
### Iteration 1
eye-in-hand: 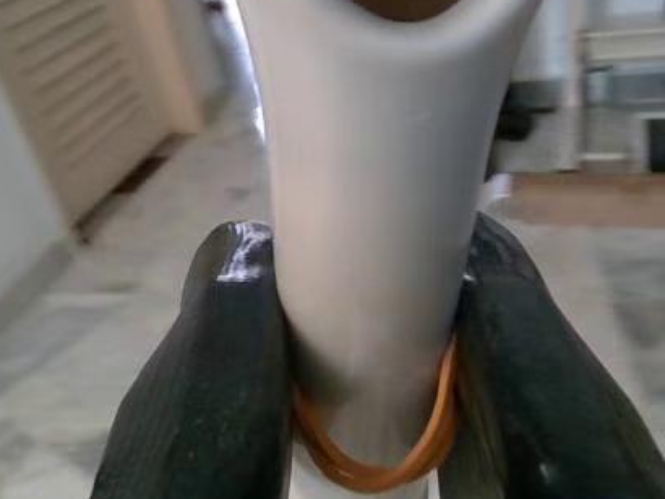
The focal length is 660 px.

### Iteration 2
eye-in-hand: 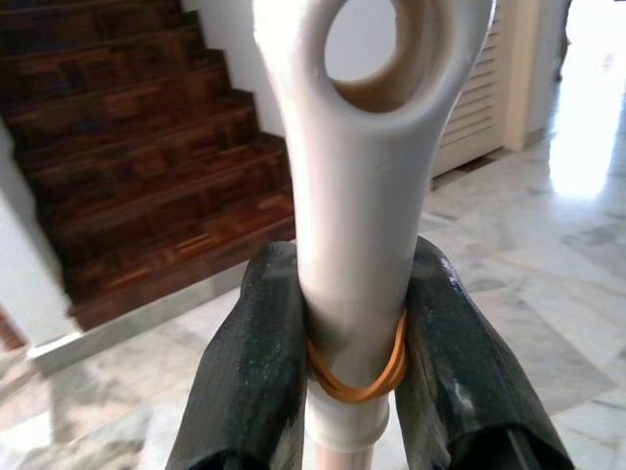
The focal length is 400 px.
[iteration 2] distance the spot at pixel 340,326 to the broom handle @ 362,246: 0.017 m
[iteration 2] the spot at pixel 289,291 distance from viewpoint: 0.071 m
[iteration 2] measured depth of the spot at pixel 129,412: 0.986 m
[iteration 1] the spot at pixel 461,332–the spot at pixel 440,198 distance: 0.020 m
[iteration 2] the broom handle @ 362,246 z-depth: 0.062 m
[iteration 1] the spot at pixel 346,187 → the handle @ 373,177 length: 0.003 m
